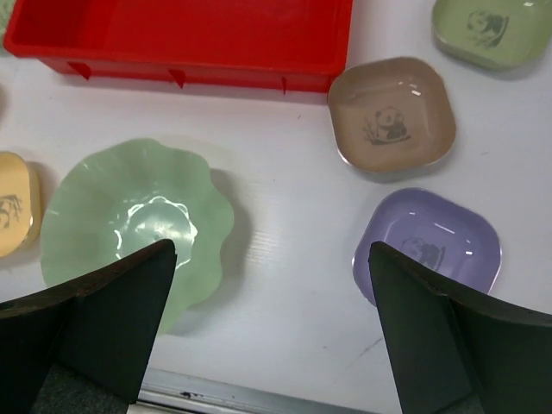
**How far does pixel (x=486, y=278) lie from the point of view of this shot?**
about 372 mm

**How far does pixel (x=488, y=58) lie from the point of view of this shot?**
about 420 mm

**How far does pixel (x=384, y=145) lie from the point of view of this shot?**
about 432 mm

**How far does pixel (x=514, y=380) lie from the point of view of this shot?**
about 58 mm

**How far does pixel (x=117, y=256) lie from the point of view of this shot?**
about 436 mm

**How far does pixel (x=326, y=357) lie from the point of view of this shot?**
about 390 mm

